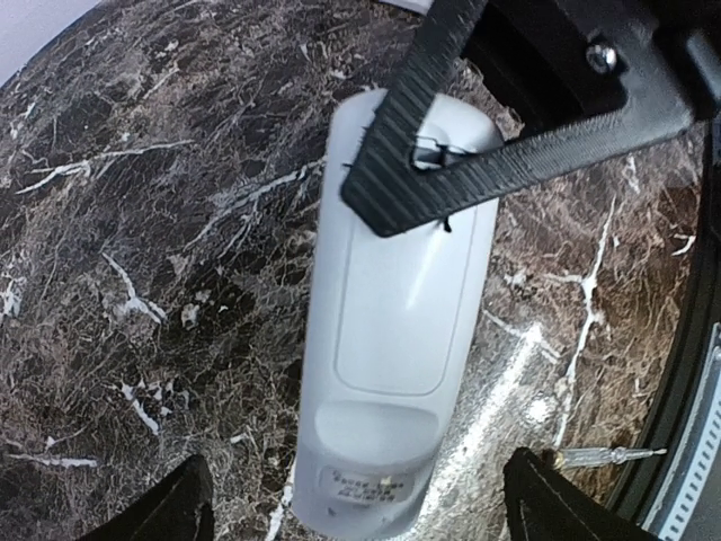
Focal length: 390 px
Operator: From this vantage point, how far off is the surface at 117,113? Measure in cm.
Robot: 26.7
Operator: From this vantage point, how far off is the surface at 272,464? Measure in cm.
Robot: 20.9
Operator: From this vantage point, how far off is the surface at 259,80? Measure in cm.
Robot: 28.7
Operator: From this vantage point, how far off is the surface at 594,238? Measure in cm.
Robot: 27.6
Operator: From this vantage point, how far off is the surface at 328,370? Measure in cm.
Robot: 9.4
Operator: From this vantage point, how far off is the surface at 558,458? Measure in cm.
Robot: 21.3
